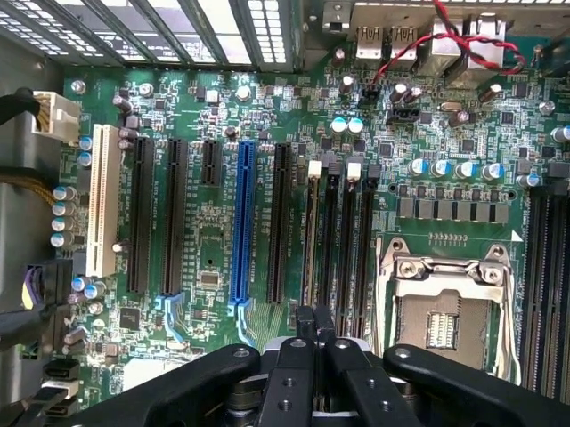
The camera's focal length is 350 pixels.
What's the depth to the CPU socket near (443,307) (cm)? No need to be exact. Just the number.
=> 19
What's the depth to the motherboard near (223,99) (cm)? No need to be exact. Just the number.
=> 20
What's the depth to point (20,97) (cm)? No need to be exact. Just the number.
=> 16
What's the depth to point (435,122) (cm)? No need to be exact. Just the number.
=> 20
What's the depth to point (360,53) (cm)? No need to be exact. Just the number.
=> 18
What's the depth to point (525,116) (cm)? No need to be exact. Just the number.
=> 19
